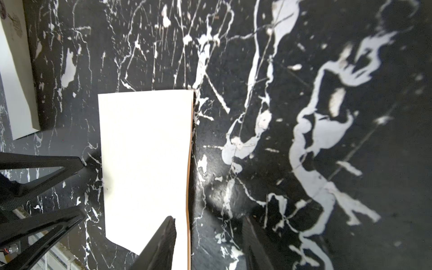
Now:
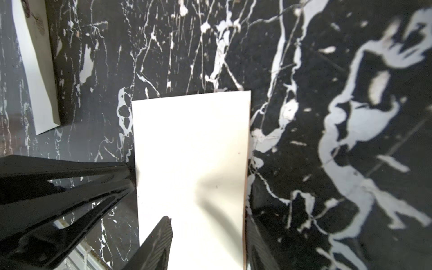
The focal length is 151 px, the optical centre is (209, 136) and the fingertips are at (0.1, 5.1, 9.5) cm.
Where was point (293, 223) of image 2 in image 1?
[269, 223]
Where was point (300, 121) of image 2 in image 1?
[273, 130]
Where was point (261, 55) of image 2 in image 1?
[238, 69]
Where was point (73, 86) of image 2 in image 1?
[54, 90]
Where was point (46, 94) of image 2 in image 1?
[23, 96]
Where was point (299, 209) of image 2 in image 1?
[274, 211]
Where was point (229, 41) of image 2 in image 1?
[209, 53]
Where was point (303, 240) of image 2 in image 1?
[278, 239]
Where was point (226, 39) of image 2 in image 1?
[207, 52]
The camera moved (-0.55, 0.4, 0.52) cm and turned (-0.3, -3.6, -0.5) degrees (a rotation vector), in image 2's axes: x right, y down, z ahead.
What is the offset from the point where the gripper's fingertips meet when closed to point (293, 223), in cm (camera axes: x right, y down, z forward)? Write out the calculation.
Same point in image 1: (269, 223)
Lens distortion: small
Without the rotation = (269, 223) rotated by (0.3, 3.6, 0.5) degrees = (279, 225)
Shift in x = 279 - 293 = -14 px
Pixels from centre = 279 - 209 = 70 px
Depth = (focal length · move right - pixels from centre · move ahead) / shift = (151 · (-0.55) - 70 · 0.52) / (-14) = (-83.05 - 36.4) / (-14) = -119.45 / (-14) = 8.5 cm
Right of the camera ≈ 4.8 cm
Down from the camera ≈ 4.6 cm
Offset = (right, down, depth) - fingertips = (4.8, 4.6, 8.5) - (0.1, 5.1, 9.5) = (4.7, -0.5, -1.0) cm
Is that point where the fingertips would close? maybe
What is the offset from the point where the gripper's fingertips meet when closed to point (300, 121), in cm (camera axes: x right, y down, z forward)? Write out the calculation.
Same point in image 1: (273, 130)
Lens distortion: small, but non-square pixels can throw off triangulation
Depth by eye ≈ 7.9 cm
Right of the camera = (x - centre x) · depth / focal length = (300 - 209) · 7.9 / 151 = 4.8 cm
Down from the camera = (y - centre y) · depth / focal length = (121 - 136) · 7.9 / 151 = -0.8 cm
Offset = (right, down, depth) - fingertips = (4.8, -0.8, 7.9) - (0.1, 5.1, 9.5) = (4.7, -5.9, -1.6) cm
Is that point where the fingertips would close? no
